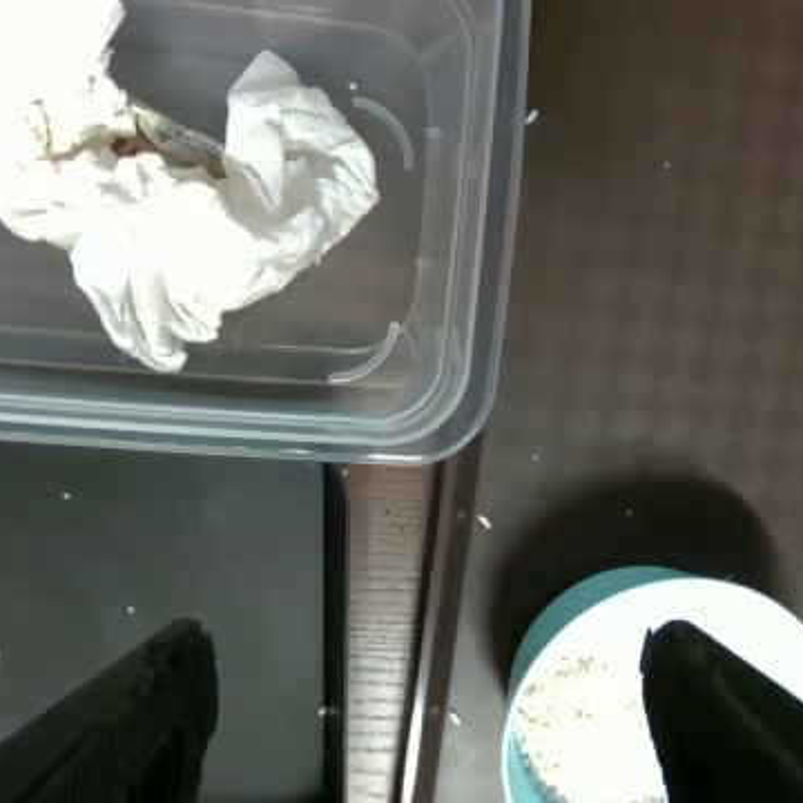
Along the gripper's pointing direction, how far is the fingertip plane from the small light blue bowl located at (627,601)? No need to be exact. 12 centimeters or so.
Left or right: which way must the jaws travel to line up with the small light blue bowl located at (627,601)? Right, that's it.
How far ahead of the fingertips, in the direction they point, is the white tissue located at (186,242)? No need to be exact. It's 12 centimeters.
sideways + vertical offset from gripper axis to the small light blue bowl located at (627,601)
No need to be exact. Move 7 centimeters to the right and 9 centimeters down.
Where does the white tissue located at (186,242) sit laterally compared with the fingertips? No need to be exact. Approximately 6 centimeters to the left.
